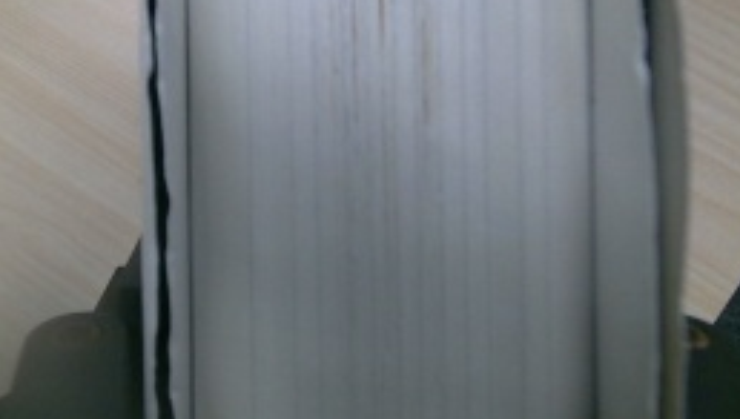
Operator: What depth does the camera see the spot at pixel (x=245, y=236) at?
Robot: 2.5 inches from the camera.
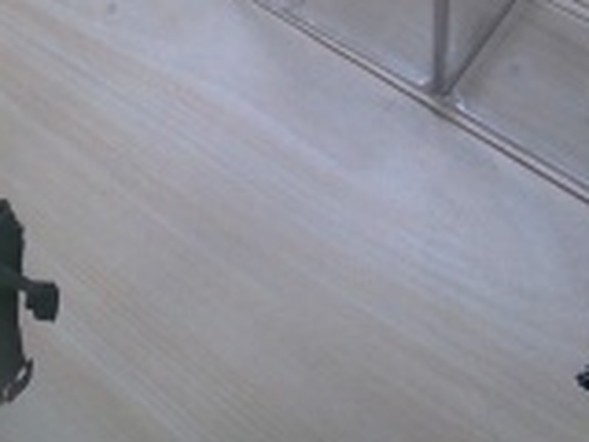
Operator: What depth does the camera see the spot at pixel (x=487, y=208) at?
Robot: 8.8 inches from the camera.
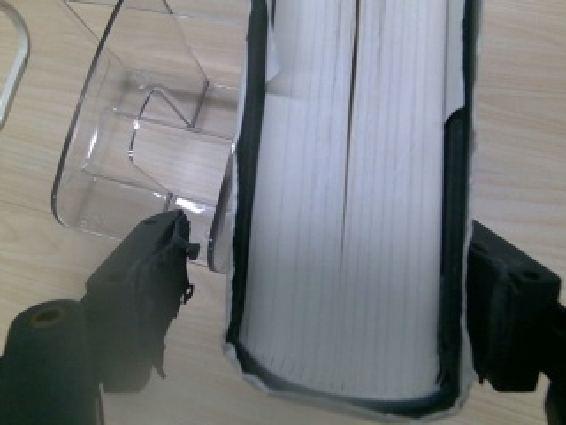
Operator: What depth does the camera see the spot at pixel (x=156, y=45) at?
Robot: 12.9 inches from the camera.
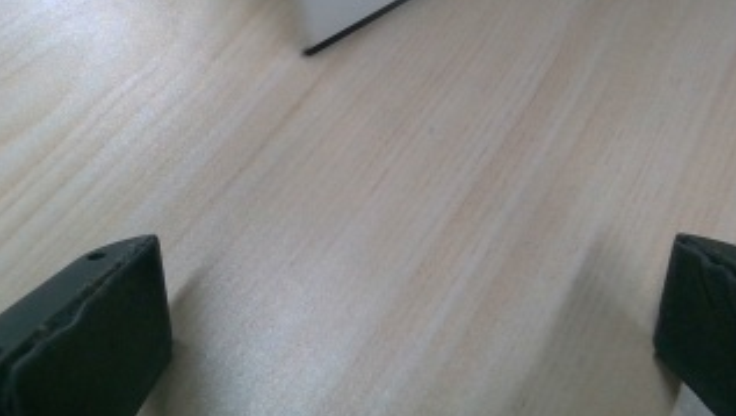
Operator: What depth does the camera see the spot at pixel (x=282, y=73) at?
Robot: 5.1 inches from the camera.
